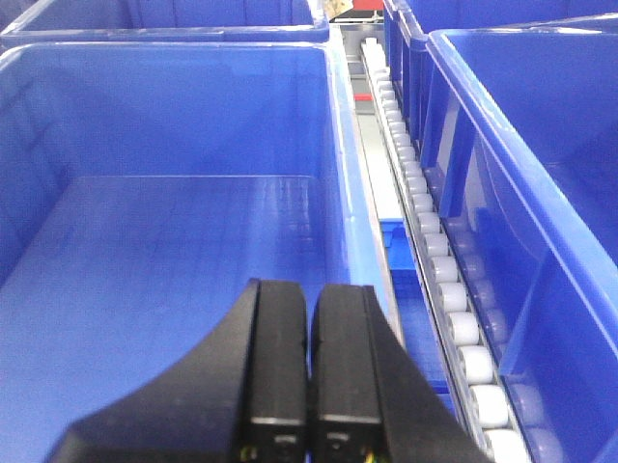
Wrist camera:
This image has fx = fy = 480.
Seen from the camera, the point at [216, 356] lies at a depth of 8.6cm.
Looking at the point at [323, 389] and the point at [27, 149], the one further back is the point at [27, 149].
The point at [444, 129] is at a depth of 49.1cm.
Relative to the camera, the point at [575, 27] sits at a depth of 53.0cm.
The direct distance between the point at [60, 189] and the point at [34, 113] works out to 8.9cm.
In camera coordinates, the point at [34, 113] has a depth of 48.3cm.
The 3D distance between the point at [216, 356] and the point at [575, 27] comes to 59.3cm.
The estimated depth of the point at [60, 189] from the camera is 53.1cm.
